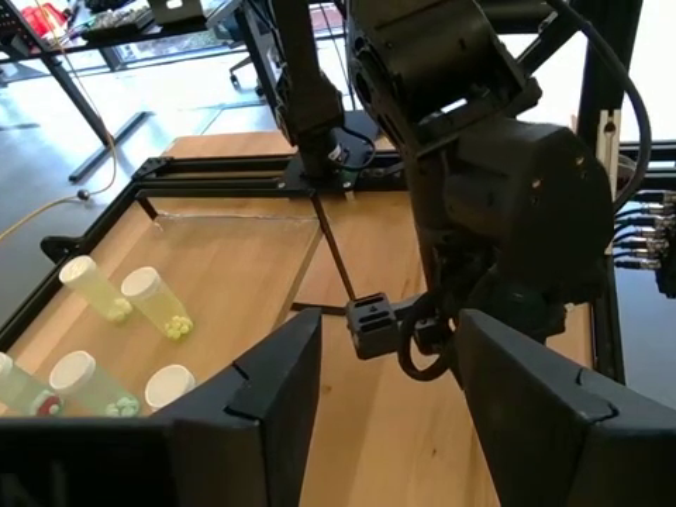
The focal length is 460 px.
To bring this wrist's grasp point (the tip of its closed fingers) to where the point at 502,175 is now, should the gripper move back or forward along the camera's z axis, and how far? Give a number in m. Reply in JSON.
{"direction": "forward", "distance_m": 0.097}

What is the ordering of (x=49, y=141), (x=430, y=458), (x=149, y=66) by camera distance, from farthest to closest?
(x=149, y=66), (x=49, y=141), (x=430, y=458)

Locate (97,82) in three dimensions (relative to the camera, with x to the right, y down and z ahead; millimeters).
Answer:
(-2144, -1529, 4100)

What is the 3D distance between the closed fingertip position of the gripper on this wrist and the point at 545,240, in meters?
0.136

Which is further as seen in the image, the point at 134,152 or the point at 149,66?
the point at 149,66

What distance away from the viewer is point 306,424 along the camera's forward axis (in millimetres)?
87

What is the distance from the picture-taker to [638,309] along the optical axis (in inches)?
51.18

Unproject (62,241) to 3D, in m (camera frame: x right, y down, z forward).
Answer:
(-0.440, -0.019, 0.734)

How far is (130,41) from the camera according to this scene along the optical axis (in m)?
1.987

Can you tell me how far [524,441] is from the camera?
0.238 feet

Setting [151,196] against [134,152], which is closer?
[151,196]

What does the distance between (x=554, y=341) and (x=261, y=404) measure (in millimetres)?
438

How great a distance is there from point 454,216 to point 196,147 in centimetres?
75.0

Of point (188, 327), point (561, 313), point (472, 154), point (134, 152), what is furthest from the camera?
point (134, 152)

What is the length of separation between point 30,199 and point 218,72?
163.7 centimetres

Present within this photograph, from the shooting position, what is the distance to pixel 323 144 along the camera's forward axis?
2.127 ft

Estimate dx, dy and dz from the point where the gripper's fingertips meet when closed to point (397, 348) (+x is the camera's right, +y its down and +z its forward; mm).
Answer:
(29, 46, 207)

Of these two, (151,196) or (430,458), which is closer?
(430,458)

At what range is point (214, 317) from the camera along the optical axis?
0.365m

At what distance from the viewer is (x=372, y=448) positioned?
40.7cm

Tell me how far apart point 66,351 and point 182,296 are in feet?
0.342

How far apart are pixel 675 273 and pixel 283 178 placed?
1.842 feet

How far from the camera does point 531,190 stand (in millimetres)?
198

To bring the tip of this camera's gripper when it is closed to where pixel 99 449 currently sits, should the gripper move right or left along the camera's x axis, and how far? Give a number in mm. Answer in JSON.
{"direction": "left", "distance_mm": 31}

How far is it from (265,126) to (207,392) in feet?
9.354

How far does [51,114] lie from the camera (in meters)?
3.796

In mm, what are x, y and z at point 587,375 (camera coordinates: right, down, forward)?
(39, 19, 70)
